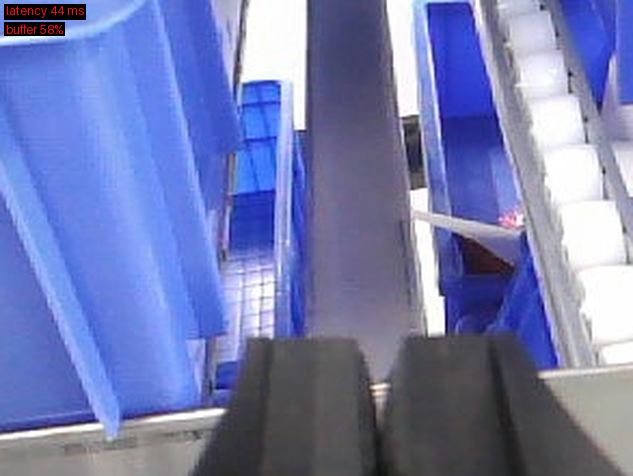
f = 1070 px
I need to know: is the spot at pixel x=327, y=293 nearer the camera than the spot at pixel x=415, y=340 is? no
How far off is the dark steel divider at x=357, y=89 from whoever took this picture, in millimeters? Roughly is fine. 443mm
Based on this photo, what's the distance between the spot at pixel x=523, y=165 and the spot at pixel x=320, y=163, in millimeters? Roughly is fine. 103mm
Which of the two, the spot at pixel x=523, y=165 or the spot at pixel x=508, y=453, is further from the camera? the spot at pixel x=523, y=165
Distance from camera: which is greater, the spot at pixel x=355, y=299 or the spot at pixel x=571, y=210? the spot at pixel x=571, y=210
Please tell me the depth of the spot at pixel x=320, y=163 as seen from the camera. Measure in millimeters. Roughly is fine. 410mm
